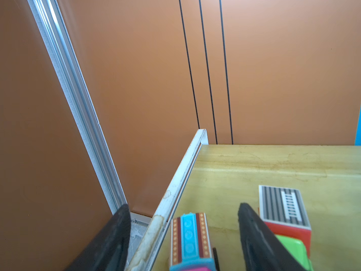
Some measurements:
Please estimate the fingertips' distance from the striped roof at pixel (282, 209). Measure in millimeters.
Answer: ~63 millimeters
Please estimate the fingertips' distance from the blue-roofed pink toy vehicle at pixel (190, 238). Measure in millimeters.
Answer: ~17 millimeters
